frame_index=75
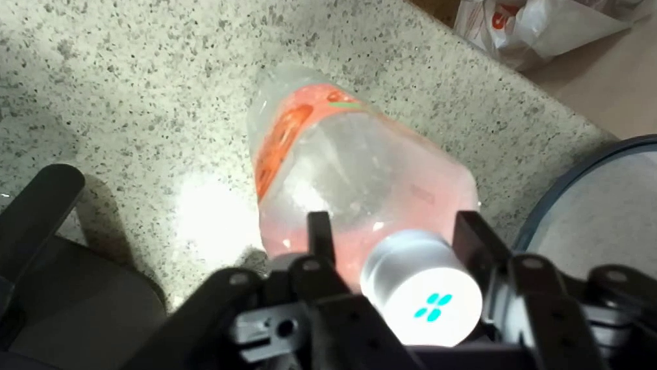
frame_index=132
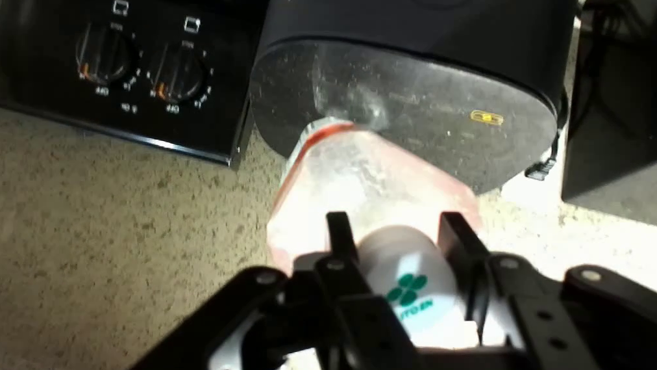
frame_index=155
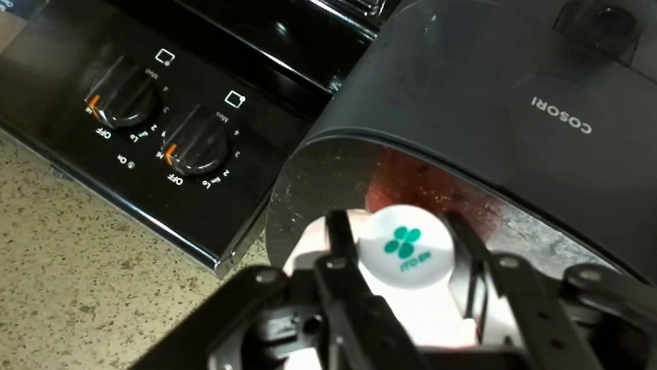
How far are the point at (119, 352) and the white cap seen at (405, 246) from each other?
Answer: The direct distance between the point at (119, 352) and the white cap seen at (405, 246) works out to 14 inches.
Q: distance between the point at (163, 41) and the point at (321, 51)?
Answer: Straight-line distance, the point at (163, 41) to the point at (321, 51): 6 inches.
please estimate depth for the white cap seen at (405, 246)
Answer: Measured from the camera, the white cap seen at (405, 246) is 6 inches away.
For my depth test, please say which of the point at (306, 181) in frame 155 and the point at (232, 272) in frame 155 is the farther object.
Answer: For the point at (306, 181) in frame 155 versus the point at (232, 272) in frame 155, the deeper object is the point at (232, 272) in frame 155.
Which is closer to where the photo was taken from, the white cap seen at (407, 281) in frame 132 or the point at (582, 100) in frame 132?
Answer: The nearer to the camera, of the white cap seen at (407, 281) in frame 132 and the point at (582, 100) in frame 132, is the white cap seen at (407, 281) in frame 132.
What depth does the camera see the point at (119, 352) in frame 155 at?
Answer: The distance between the lens and the point at (119, 352) in frame 155 is 16 inches.
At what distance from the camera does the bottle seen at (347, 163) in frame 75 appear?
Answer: Seen from the camera, the bottle seen at (347, 163) in frame 75 lies at a depth of 7 inches.
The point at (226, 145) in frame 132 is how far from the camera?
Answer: The camera sees the point at (226, 145) in frame 132 at a depth of 18 inches.
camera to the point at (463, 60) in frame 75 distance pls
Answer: From the lens, the point at (463, 60) in frame 75 is about 17 inches away.
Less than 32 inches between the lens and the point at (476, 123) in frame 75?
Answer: Yes
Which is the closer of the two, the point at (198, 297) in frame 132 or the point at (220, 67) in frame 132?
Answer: Between the point at (198, 297) in frame 132 and the point at (220, 67) in frame 132, the one that comes first in depth is the point at (220, 67) in frame 132.
